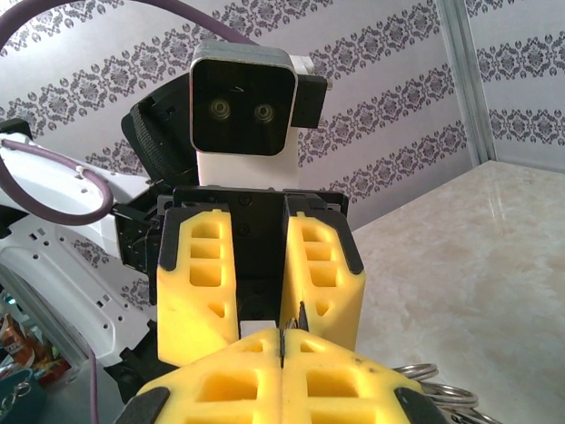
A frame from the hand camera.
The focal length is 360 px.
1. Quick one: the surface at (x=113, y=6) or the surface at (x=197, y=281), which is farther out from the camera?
the surface at (x=113, y=6)
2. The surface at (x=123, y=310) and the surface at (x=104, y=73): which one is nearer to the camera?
the surface at (x=123, y=310)
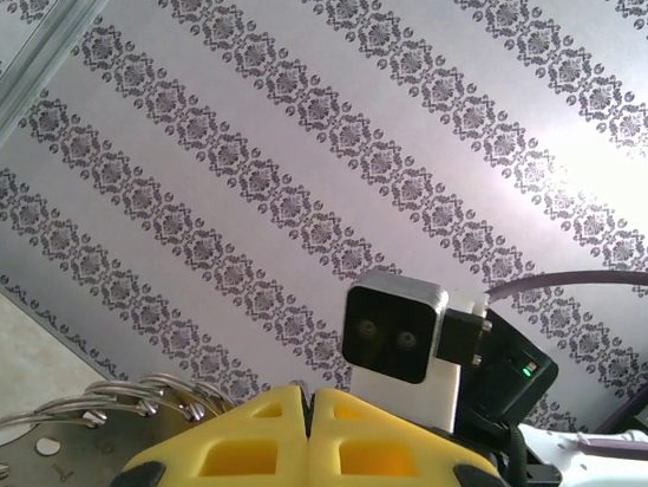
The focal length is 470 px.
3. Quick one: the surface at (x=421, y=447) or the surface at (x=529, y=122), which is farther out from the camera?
the surface at (x=529, y=122)
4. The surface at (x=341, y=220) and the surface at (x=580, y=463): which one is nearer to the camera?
the surface at (x=580, y=463)
